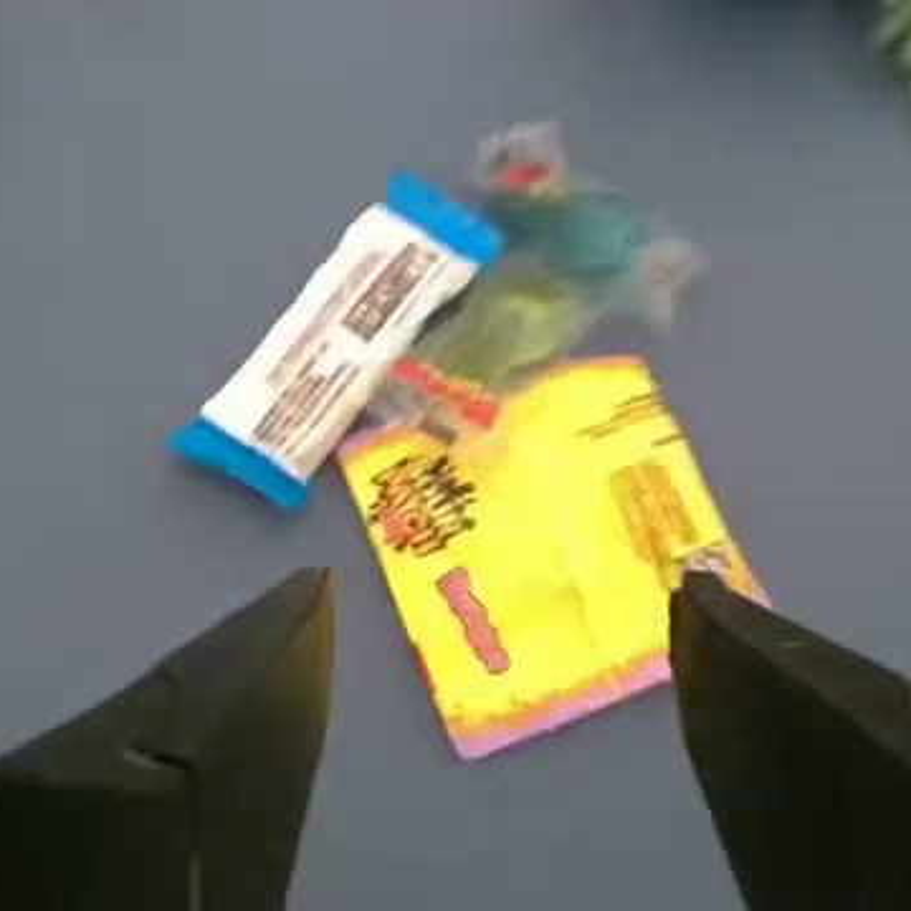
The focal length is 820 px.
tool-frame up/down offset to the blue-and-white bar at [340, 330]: Up by 1.6 cm.
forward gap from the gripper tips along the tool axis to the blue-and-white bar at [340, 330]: 9.7 cm.
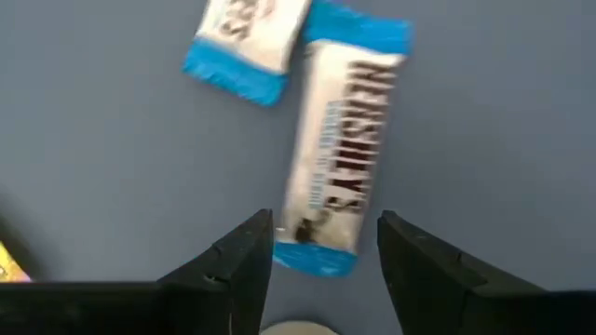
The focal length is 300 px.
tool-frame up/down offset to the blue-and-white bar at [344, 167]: Up by 2.0 cm.
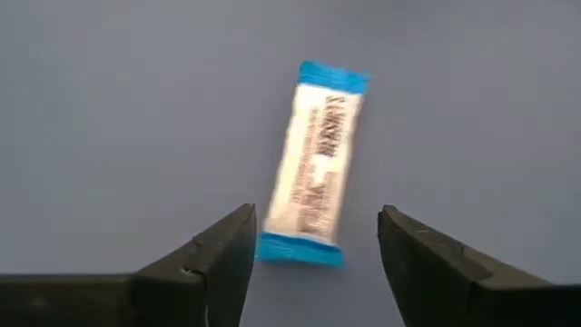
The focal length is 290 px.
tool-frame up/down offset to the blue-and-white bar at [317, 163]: Up by 1.2 cm.
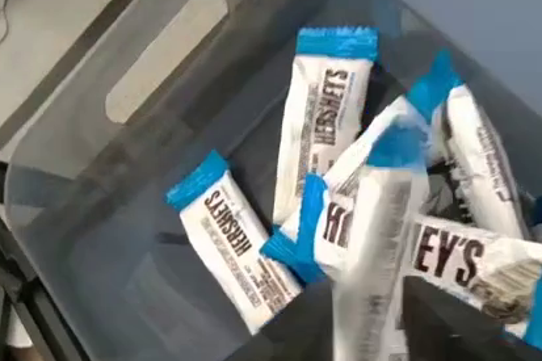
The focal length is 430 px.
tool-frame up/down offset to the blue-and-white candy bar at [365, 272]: Up by 0.1 cm.
